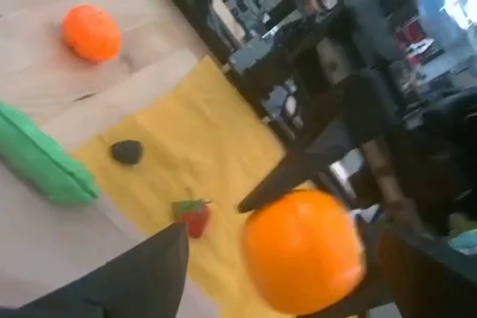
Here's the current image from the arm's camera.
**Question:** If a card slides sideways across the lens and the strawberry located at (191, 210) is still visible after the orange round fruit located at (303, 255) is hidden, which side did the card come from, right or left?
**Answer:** Right.

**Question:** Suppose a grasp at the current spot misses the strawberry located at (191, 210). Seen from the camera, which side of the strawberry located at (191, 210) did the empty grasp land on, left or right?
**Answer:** Right.

